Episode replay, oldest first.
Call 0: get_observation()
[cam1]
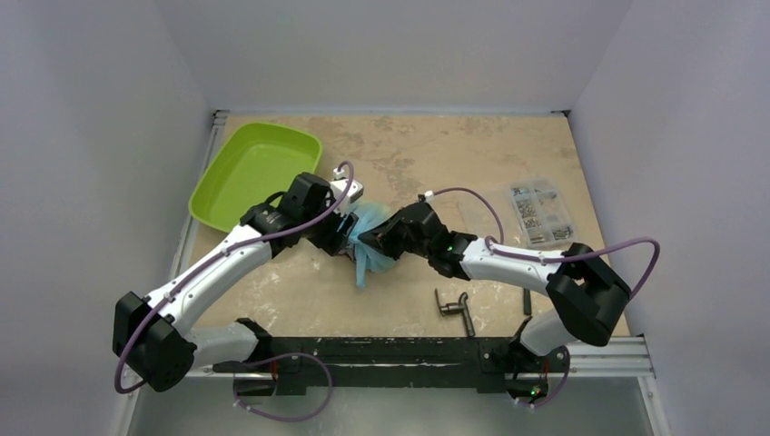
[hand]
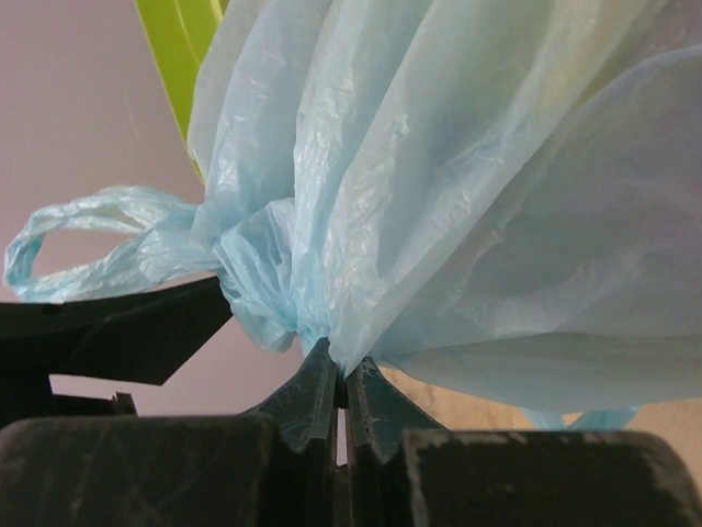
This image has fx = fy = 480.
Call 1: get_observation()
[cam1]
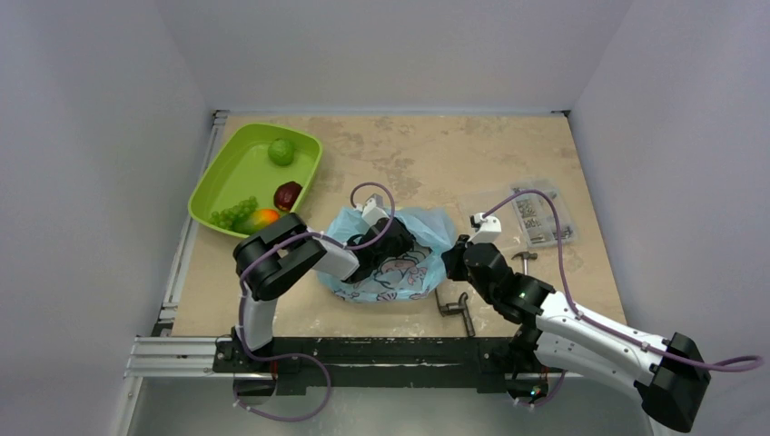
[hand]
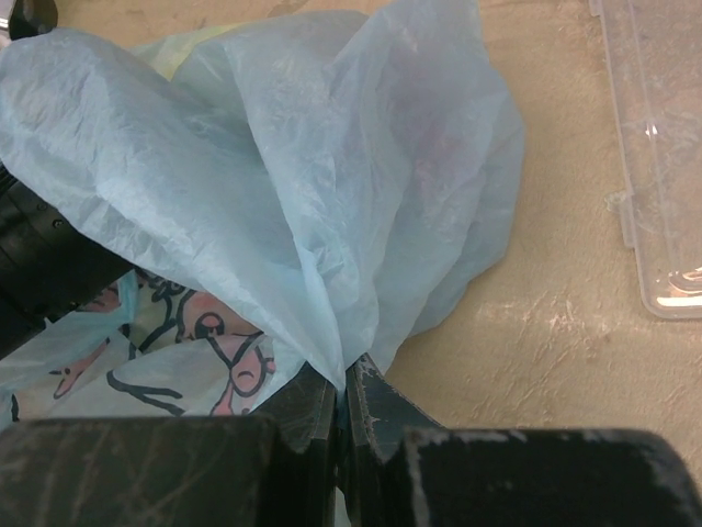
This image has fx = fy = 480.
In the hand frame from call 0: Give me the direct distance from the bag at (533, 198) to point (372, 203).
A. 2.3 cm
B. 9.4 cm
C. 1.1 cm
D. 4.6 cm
D. 4.6 cm
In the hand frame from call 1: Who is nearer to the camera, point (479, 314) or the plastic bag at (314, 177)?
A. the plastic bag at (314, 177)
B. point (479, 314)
A. the plastic bag at (314, 177)
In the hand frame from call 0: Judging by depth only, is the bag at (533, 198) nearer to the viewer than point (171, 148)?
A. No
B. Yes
B. Yes
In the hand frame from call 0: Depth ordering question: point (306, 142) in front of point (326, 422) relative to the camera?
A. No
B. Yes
A. No
